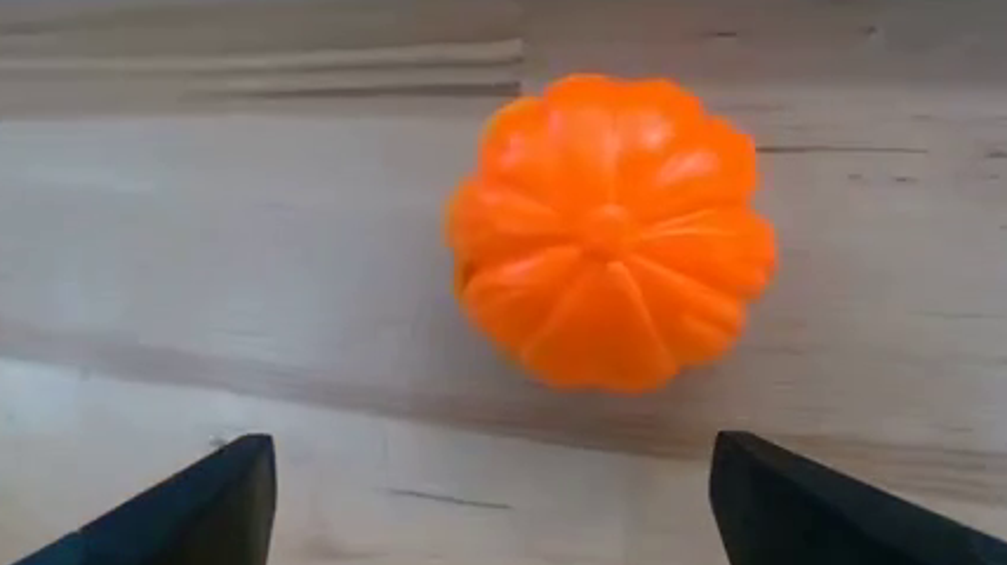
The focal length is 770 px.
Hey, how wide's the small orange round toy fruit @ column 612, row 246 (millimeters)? It measures about 50 millimeters.
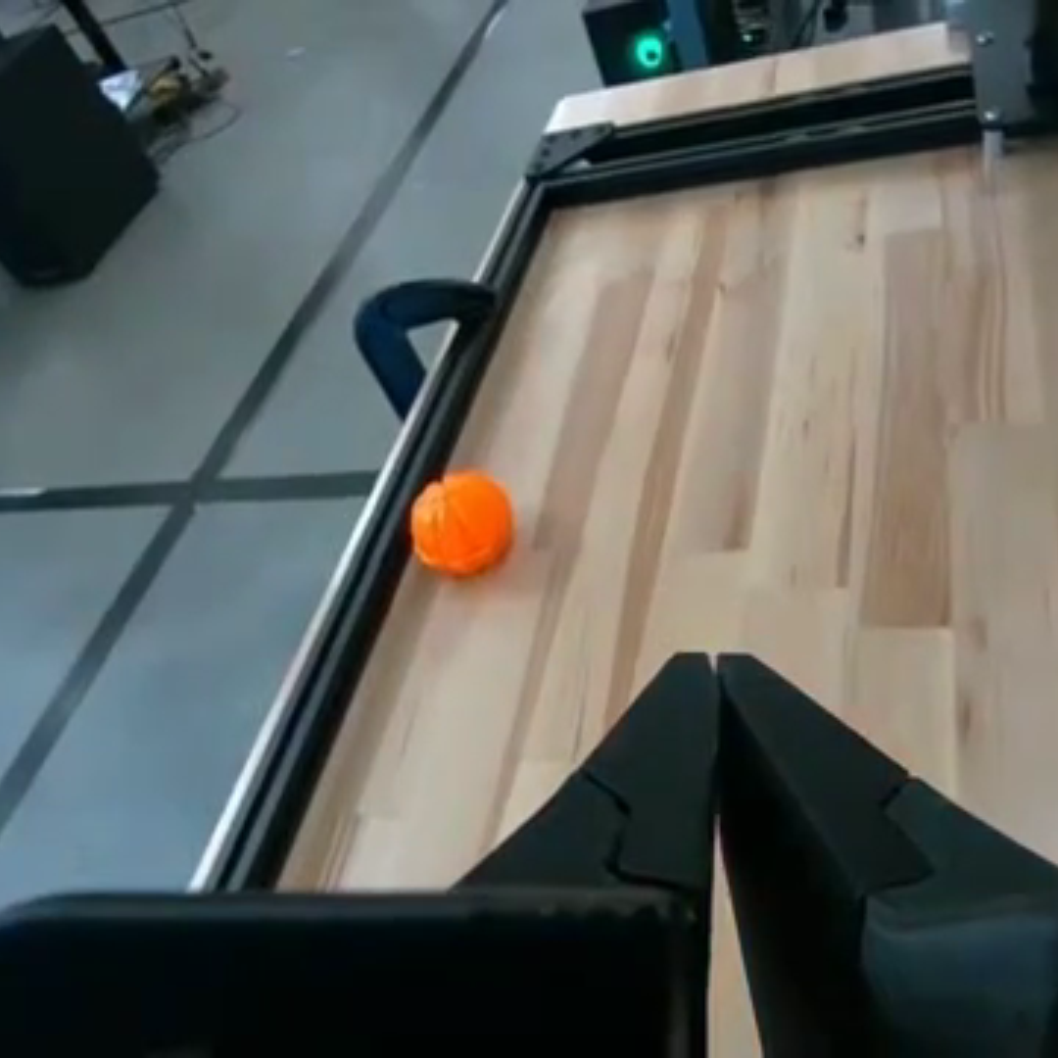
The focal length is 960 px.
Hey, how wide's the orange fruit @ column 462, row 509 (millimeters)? It measures about 49 millimeters.
